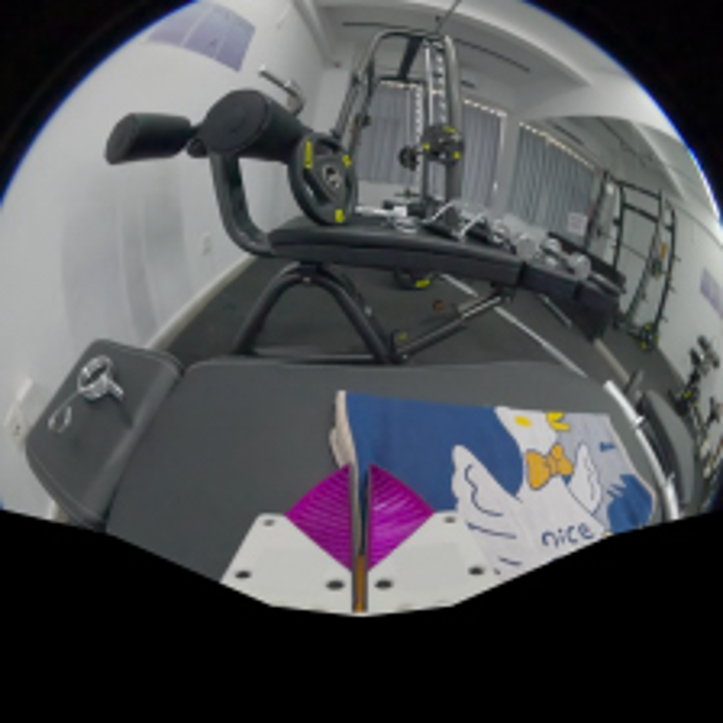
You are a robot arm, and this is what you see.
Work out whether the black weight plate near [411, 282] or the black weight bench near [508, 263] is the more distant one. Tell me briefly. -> Farther: the black weight plate
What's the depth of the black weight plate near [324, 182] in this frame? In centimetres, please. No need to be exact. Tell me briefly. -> I'd say 56cm.
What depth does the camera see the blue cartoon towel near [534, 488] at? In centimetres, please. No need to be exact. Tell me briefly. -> About 19cm.
